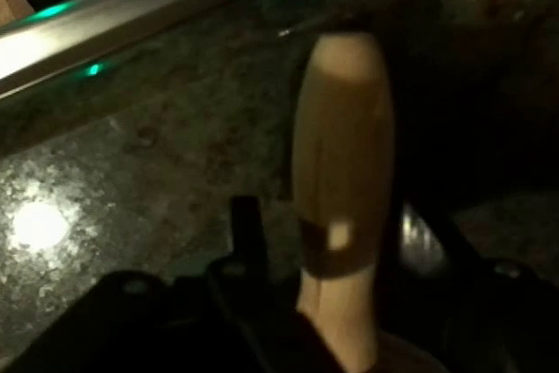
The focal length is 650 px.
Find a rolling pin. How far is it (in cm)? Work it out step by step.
Pixel: (343, 116)
Edge pixels: (294, 201), (387, 206)
Size in the image = sqrt((387 - 294)**2 + (206 - 201)**2) = 93 px
Actual size ~ 2.3 cm
Distance from the camera = focal length * actual size / size in the image = 650 * 2.3 / 93 = 16.1 cm
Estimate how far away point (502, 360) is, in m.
0.096
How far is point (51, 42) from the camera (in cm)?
23.7
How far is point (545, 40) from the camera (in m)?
0.173
